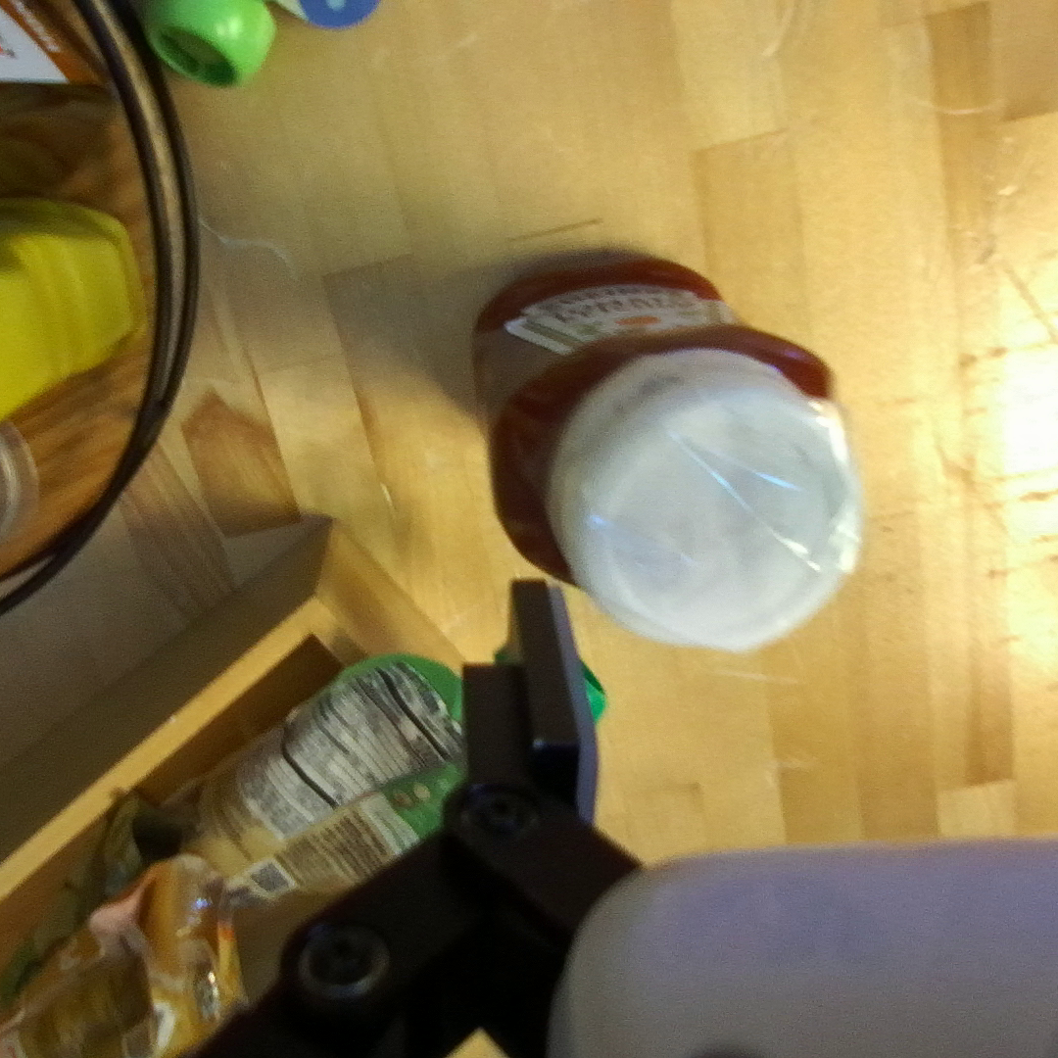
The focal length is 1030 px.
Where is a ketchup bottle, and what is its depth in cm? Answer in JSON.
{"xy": [675, 483], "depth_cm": 17.4}
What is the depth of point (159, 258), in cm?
26.1
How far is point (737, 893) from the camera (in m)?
0.077
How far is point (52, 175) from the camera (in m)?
0.252
